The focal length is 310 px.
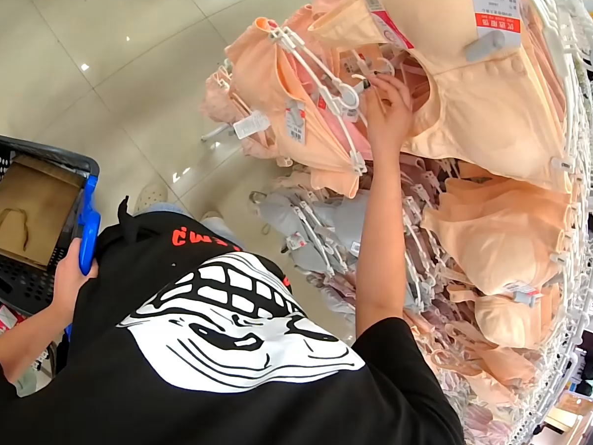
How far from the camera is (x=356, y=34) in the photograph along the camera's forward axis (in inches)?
12.64

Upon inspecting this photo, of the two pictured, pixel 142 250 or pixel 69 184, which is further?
pixel 69 184

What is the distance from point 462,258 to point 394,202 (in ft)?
0.61

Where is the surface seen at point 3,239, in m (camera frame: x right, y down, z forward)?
(-0.838, 0.049, 0.580)

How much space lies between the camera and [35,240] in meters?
0.65

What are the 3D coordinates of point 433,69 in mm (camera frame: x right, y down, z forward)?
(163, -171, 293)

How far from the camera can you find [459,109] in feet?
0.99

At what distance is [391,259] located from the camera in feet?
1.30

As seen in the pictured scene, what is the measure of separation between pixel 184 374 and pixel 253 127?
54.0 cm

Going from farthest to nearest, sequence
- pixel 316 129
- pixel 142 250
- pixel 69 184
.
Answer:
pixel 69 184
pixel 316 129
pixel 142 250

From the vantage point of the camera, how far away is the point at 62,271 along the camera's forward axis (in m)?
0.31

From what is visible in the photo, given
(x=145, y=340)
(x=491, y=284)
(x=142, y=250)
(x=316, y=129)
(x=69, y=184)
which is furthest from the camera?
(x=69, y=184)

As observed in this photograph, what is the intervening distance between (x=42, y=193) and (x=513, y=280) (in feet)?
3.99

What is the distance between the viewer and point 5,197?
66.1 centimetres

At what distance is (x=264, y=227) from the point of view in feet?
4.81

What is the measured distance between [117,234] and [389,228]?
1.223 ft

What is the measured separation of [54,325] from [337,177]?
0.51 meters

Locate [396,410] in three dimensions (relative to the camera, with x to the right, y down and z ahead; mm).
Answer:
(86, 148, 203)

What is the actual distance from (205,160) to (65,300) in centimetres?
110.4

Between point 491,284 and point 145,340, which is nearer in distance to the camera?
point 145,340

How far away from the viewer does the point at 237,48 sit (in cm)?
46.8

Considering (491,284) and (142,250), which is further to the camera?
(491,284)

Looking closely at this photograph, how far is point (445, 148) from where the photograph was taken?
387 millimetres
